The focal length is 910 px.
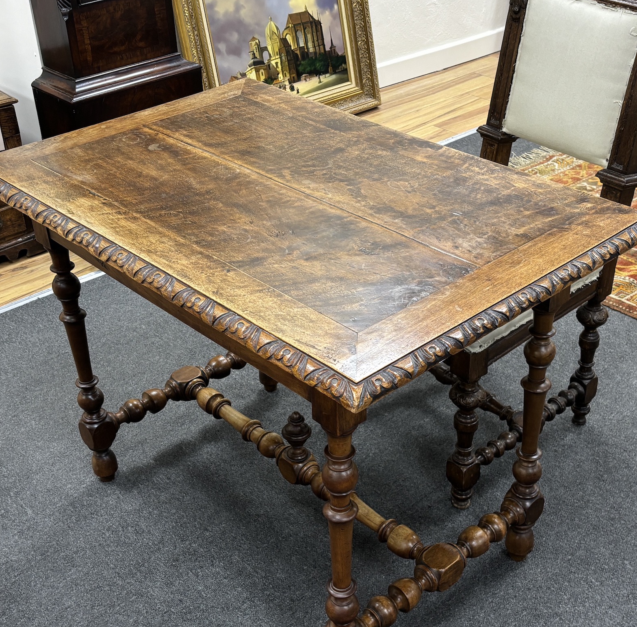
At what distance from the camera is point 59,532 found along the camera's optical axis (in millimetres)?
2293

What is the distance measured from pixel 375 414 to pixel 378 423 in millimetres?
46

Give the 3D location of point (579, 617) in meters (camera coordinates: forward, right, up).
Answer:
(1.99, 0.57, -0.67)

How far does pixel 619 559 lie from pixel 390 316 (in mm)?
1037

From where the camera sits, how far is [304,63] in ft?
14.5

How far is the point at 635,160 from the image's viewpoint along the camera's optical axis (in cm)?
217

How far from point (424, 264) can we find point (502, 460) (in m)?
1.00

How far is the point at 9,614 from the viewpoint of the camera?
208 centimetres

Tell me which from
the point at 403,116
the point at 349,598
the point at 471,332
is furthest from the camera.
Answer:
the point at 403,116

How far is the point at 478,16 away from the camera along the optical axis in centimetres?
519

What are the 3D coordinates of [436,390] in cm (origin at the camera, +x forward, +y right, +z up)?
(275, 36, -23)

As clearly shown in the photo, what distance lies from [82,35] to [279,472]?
1798mm

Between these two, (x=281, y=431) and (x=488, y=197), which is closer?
(x=488, y=197)

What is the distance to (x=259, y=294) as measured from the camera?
1571mm

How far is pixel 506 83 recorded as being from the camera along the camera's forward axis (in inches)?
96.7

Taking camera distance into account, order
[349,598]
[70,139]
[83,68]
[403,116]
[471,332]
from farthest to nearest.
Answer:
[403,116] > [83,68] > [70,139] > [349,598] > [471,332]

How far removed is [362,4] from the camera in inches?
177

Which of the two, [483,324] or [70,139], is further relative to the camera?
[70,139]

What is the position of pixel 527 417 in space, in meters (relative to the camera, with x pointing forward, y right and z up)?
(1.99, 0.46, -0.23)

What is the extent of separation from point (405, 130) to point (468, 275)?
288 centimetres

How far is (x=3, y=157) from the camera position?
2.10 metres

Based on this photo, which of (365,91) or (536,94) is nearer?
(536,94)

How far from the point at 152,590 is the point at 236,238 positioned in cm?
89
